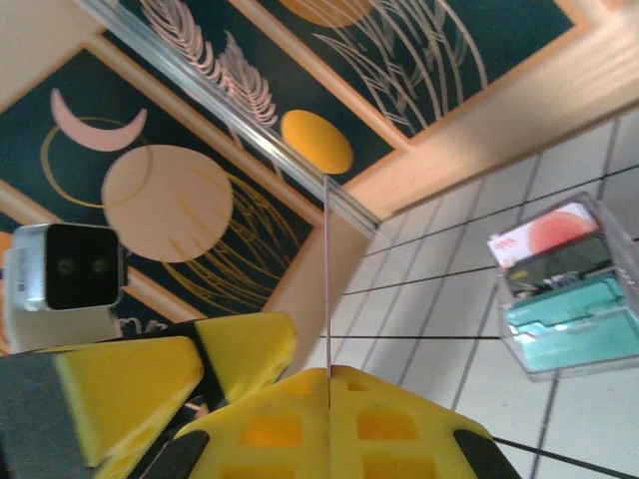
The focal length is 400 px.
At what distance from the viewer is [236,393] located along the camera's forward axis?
7.87 inches

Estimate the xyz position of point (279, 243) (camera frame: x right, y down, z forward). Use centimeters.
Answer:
(-9.0, 0.1, 88.8)

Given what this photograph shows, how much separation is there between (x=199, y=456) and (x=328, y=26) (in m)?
0.671

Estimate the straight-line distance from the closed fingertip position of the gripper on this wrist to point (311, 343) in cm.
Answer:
73.5

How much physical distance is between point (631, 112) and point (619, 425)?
0.377 metres

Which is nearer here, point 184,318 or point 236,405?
point 236,405

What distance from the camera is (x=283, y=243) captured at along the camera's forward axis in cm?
89.2

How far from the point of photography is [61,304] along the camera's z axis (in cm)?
18.4

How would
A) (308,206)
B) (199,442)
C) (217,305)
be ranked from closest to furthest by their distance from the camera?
1. (199,442)
2. (217,305)
3. (308,206)

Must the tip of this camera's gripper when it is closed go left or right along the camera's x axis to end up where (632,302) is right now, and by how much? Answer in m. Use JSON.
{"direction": "right", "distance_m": 0.221}

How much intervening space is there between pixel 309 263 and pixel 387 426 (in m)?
0.833

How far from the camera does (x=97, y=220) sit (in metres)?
0.738

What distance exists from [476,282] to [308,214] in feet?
1.673

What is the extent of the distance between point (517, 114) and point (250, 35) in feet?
1.556

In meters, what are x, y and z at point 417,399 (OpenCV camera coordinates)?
(0.018, 0.029, 0.072)

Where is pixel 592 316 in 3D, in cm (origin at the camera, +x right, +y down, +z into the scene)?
(20.7, 5.5, 29.6)

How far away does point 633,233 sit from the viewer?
0.353 metres

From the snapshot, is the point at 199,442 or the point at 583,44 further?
the point at 583,44

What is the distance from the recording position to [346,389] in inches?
3.04

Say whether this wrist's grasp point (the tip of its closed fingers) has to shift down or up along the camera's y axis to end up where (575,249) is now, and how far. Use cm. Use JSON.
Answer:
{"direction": "up", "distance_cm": 2.9}

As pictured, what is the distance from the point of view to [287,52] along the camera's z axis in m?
0.697

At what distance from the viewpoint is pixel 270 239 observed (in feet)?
2.892

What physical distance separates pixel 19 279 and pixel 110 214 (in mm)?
626

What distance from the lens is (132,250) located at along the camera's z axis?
2.475ft

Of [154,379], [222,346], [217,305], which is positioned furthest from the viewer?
[217,305]

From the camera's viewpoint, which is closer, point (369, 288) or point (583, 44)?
point (583, 44)

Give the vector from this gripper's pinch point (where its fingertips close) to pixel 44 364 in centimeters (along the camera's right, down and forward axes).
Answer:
(-8.6, 0.3, 2.6)
